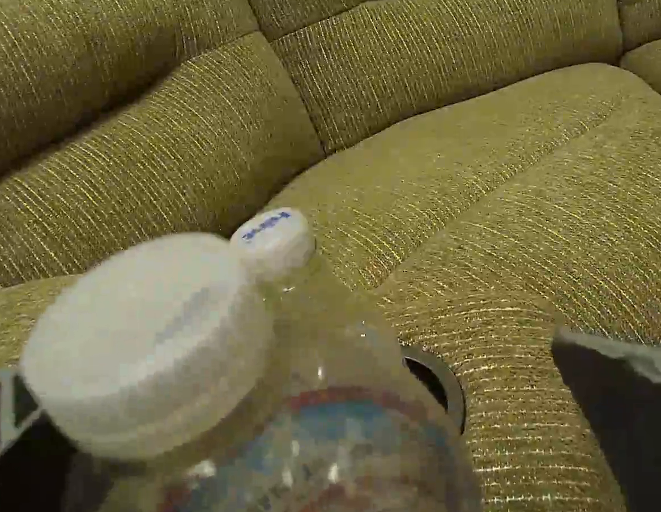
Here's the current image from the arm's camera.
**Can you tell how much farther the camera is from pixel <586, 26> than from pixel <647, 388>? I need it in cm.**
78.0 centimeters.

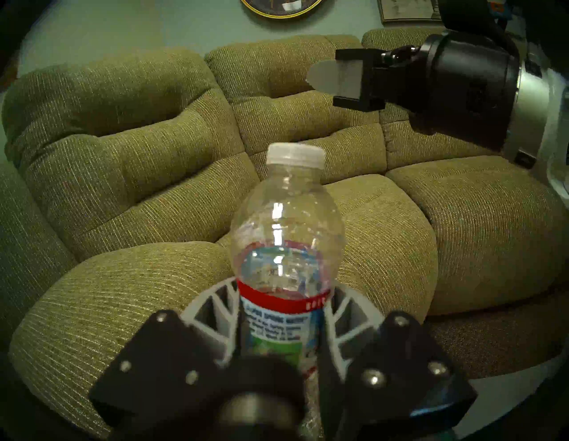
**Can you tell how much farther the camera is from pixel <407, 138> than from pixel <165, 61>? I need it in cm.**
28.1 centimeters.

